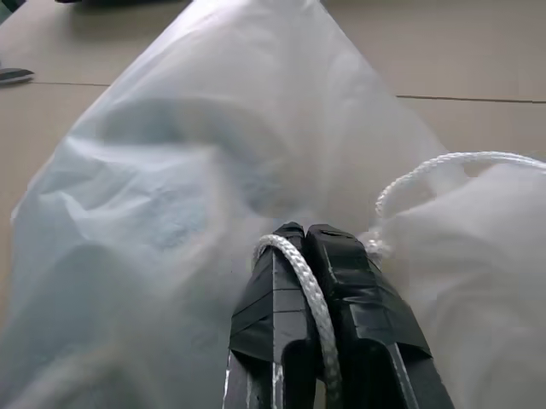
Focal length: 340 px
What's the z-distance of pixel (278, 311) from the camera, in centimetres? -> 6.0
What's the z-distance of pixel (182, 152) from the camera, in centimetres? -> 11.8
What's the z-distance of pixel (277, 302) from the camera, in centimetres? -> 6.2
What's the z-distance of pixel (319, 229) from the camera, in centimetres? -> 8.6
What's the z-distance of pixel (326, 394) from the camera, in centimetres? -> 6.0
